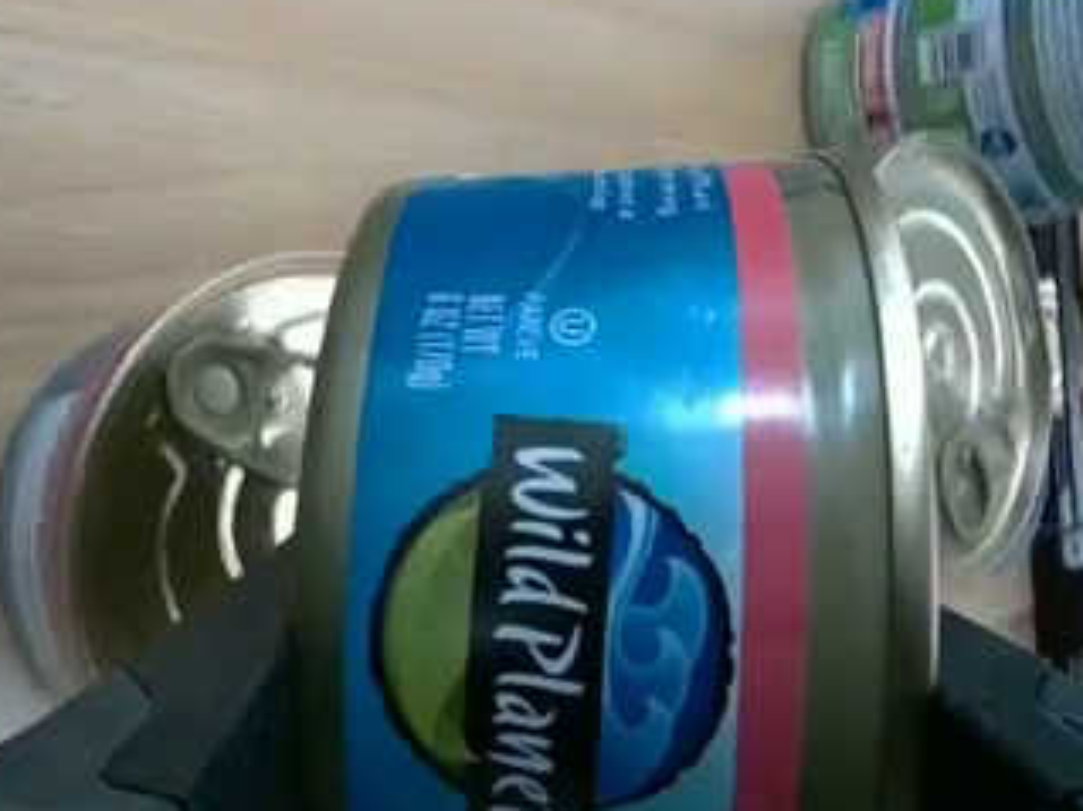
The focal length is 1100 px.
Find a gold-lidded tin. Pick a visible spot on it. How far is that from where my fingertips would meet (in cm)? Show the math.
Where the fingertips would meet: pixel (549, 575), depth ≈ 11.0 cm
Gold-lidded tin: pixel (955, 215), depth ≈ 22.0 cm
Forward = object depth − fingertip depth = 22.0 − 11.0 = 11.0 cm
Right of the fingertips ≈ 9.2 cm
Down from the fingertips ≈ -5.3 cm
Distance = √(forward² + right² + down²) = √(11.0² + 9.2² + (-5.3)²) = 15.3 cm
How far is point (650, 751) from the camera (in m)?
0.07
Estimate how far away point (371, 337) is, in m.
0.08
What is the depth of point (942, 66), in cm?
30.1
